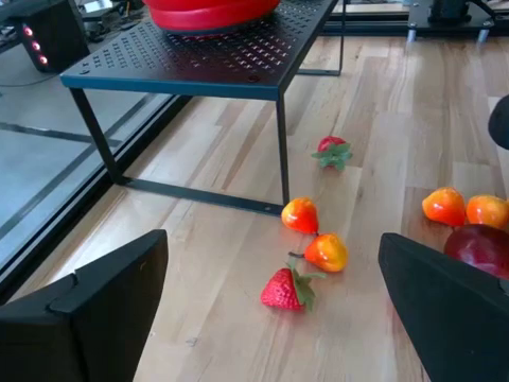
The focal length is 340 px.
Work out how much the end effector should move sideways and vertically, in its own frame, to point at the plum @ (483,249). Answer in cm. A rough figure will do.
right: 16, down: 6

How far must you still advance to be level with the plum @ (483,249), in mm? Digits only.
115

